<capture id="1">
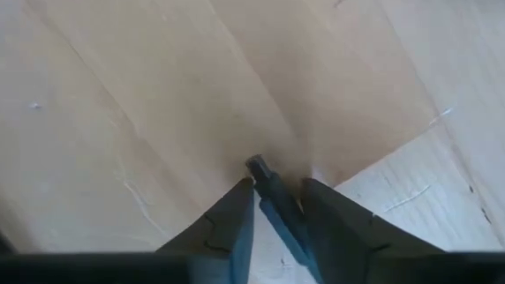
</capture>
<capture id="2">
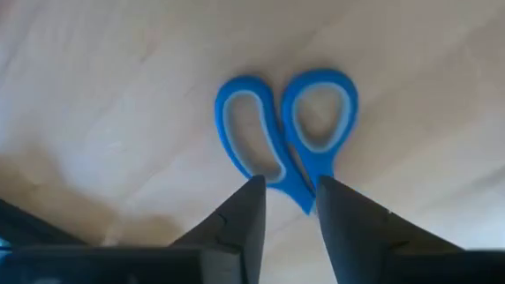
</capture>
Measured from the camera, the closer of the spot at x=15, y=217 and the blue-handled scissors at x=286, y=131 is the blue-handled scissors at x=286, y=131.
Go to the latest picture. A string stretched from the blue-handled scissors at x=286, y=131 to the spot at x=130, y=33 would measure 9.0 centimeters.
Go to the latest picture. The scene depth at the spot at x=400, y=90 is 14.5 centimeters.
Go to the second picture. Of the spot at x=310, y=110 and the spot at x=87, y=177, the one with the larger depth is the spot at x=87, y=177.
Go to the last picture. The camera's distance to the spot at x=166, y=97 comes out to 15.2 centimeters.
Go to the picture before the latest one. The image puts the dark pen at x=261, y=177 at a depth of 9.7 centimeters.
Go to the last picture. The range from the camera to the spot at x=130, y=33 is 13.5 centimeters.
